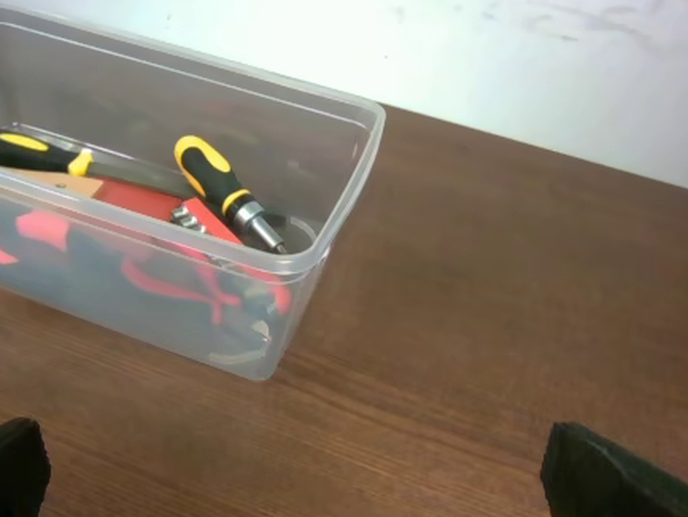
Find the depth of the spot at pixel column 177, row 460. 23.5 centimetres
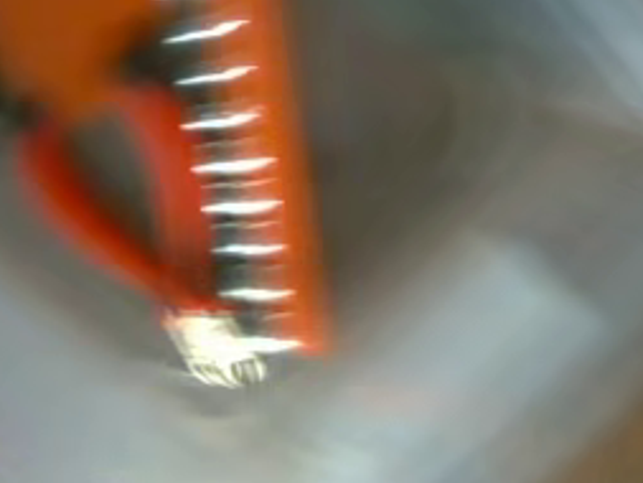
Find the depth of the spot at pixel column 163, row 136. 23.3 centimetres
